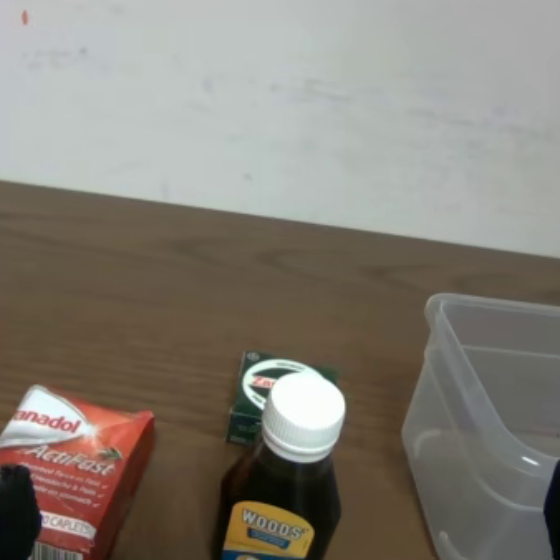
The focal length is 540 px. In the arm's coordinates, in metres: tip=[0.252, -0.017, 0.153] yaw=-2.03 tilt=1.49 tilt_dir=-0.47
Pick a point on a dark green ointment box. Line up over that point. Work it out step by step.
Dark green ointment box: pixel (265, 366)
Where the gripper would land: below the image
Error right in the image ≈ 0.017 m
Error up in the image ≈ 0.208 m
Image right, in the arm's axes = (cos(yaw), sin(yaw)) = (cos(-2.03), sin(-2.03)) = (-0.443, -0.896)
Image up, in the arm's axes = (-sin(yaw), cos(yaw)) = (0.896, -0.443)
Move = error right × image right + error up × image up = 0.017 × (-0.443, -0.896) + 0.208 × (0.896, -0.443) = (0.179, -0.107) m
New position = tip + move = (0.252, -0.017) + (0.179, -0.107) = (0.431, -0.124) m
Distance to move = √(0.179² + (-0.107)²) = 0.209 m
Lined up before the move (within 0.02 m)? 0.209 ≥ 0.02, so no
